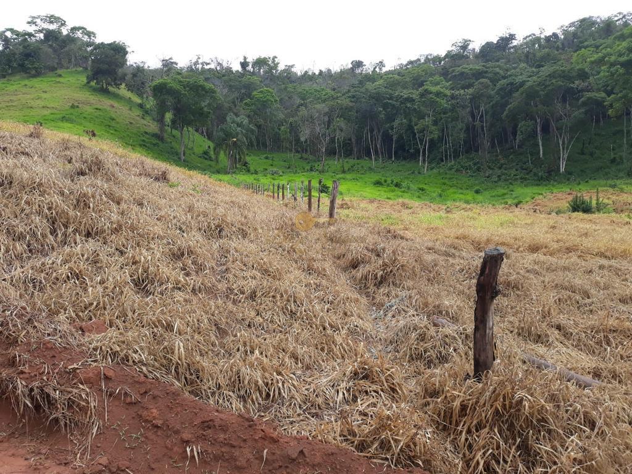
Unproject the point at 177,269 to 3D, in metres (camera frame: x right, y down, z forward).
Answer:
(-1.96, 0.46, 5.31)

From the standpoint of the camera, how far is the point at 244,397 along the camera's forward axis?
3.43 m

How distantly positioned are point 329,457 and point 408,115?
4519 cm

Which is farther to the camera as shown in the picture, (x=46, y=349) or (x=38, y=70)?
(x=38, y=70)

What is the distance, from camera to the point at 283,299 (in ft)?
17.0

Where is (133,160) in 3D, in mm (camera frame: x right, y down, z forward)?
(-5205, -2186, 10656)

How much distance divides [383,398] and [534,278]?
4826mm

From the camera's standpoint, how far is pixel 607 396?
336cm

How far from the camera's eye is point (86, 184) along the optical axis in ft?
21.6

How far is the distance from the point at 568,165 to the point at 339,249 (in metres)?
37.0

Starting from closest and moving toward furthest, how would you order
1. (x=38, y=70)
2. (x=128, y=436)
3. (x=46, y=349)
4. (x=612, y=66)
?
1. (x=128, y=436)
2. (x=46, y=349)
3. (x=612, y=66)
4. (x=38, y=70)

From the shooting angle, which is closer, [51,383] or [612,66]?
[51,383]

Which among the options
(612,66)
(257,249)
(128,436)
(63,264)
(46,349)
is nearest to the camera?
(128,436)

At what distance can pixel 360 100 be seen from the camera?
4659cm

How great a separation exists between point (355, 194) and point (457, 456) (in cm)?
2292

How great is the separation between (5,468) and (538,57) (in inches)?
2321

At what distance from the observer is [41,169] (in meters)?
6.48

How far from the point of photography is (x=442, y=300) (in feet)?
18.5

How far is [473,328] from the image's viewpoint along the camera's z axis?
4.93 m

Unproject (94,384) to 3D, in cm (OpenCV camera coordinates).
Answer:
(-186, 124, 314)

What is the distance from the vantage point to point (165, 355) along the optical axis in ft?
11.8

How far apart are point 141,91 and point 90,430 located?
57.3m

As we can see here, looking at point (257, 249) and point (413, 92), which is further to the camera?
point (413, 92)
